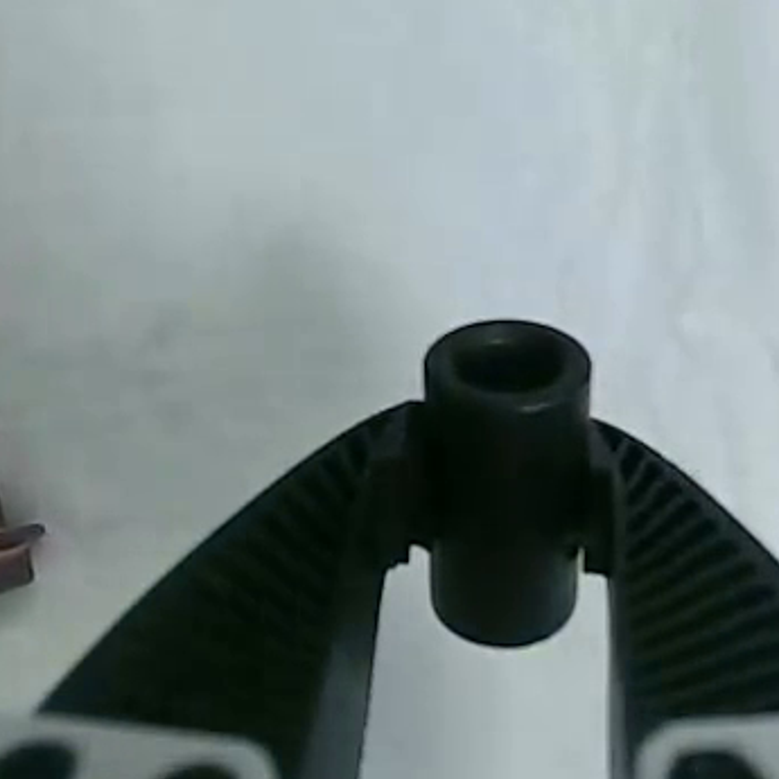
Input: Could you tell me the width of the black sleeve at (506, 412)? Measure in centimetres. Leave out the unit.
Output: 2.4
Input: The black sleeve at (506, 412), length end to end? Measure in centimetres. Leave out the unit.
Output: 4.3
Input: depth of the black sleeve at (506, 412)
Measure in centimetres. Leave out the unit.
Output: 12.0
